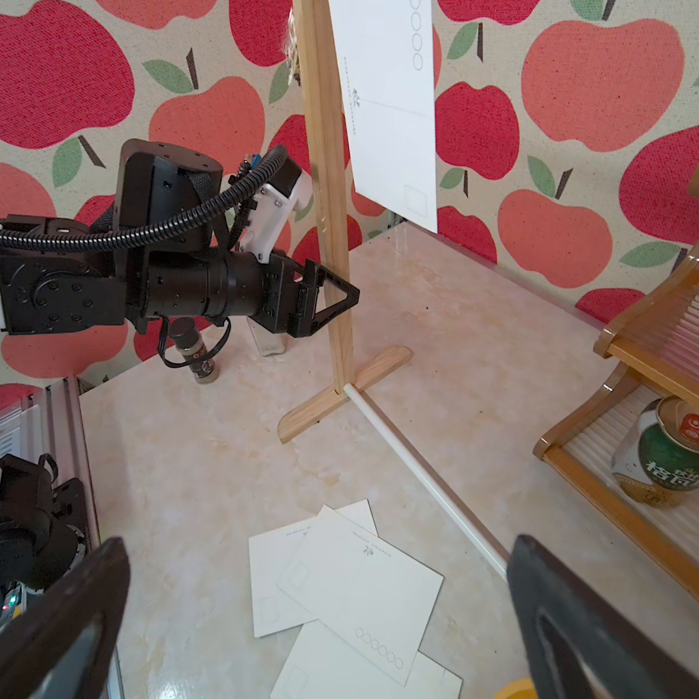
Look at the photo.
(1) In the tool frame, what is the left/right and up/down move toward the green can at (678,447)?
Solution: right 11.8 in, down 5.3 in
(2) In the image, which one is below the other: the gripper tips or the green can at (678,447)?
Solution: the gripper tips
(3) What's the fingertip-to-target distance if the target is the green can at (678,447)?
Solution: about 15.0 in
